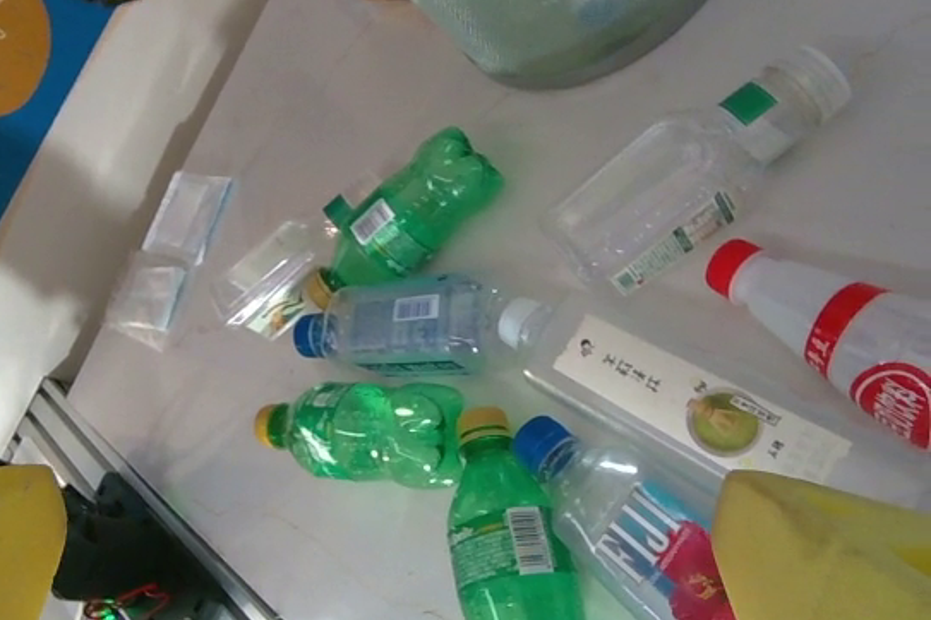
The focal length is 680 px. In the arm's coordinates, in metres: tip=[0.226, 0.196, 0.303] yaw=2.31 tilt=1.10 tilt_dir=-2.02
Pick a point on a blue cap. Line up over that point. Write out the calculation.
Blue cap: pixel (309, 336)
Going straight down, the gripper lands at: (766, 590)
Error right in the image ~ -0.247 m
Error up in the image ~ 0.166 m
Image right, in the arm's axes = (cos(yaw), sin(yaw)) = (cos(2.31), sin(2.31)) = (-0.674, 0.739)
Image up, in the arm's axes = (-sin(yaw), cos(yaw)) = (-0.739, -0.674)
Move = error right * image right + error up * image up = -0.247 * (-0.674, 0.739) + 0.166 * (-0.739, -0.674) = (0.044, -0.294) m
Goal = tip + move = (0.226, 0.196) + (0.044, -0.294) = (0.270, -0.098) m
Length of the move = sqrt(0.044**2 + (-0.294)**2) = 0.297 m
Lined up already (within 0.02 m)? 0.297 >= 0.02, so no
